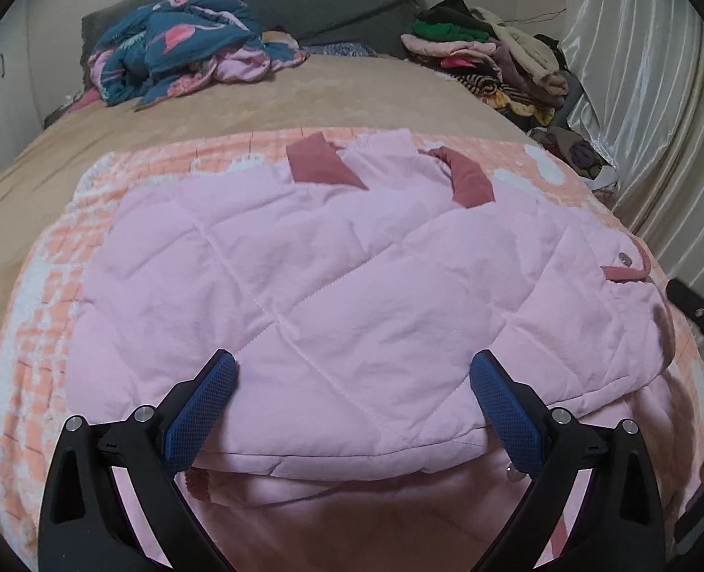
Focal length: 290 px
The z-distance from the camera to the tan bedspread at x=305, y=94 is 58.6 centimetres.
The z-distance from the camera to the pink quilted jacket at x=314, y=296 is 12.9 centimetres.
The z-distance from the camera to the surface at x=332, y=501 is 11.0 centimetres.
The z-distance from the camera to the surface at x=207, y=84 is 64.5 centimetres.
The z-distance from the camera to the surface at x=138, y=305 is 11.6 centimetres.
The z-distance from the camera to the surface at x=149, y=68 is 53.2 centimetres.
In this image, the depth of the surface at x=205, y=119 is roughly 46.3 centimetres.
